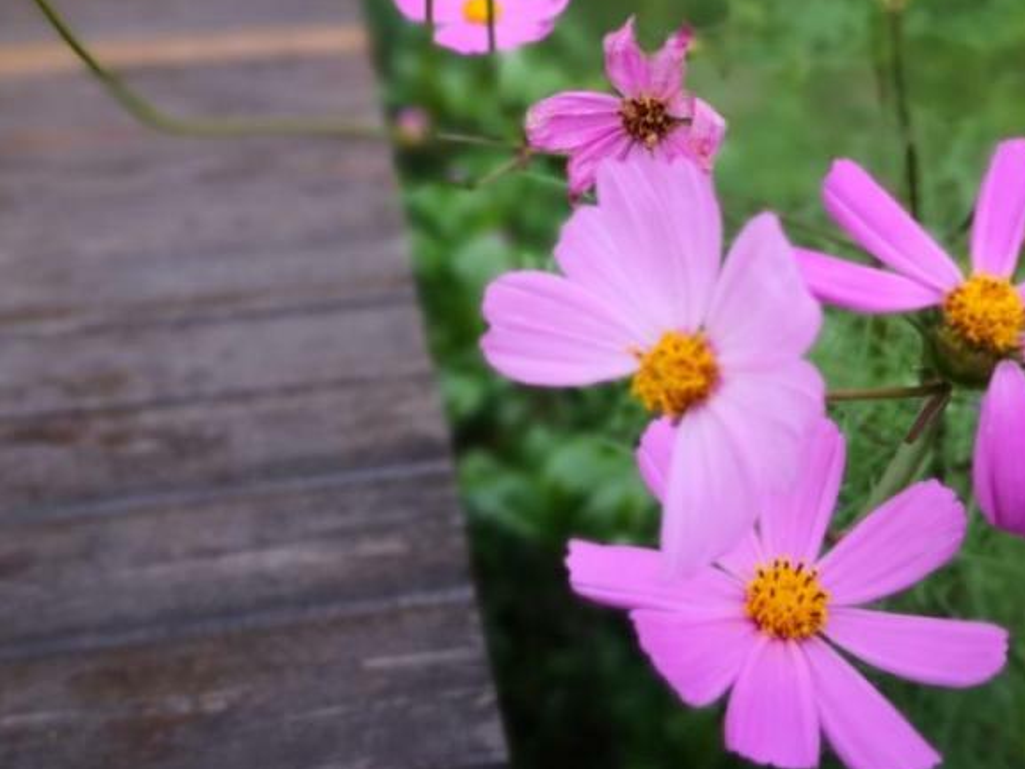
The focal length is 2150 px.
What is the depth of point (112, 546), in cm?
54.9
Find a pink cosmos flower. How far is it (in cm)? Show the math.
Pixel: (803, 615)
Edges: (572, 547), (995, 675)
Size in pixels = √((995 - 572)² + (675 - 547)²) = 442 px
True size ≈ 7.5 cm
Depth = focal length · true size / size in pixels = 2150 · 7.5 / 442 = 36.5 cm
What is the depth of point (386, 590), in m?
0.54
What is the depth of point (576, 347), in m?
0.35
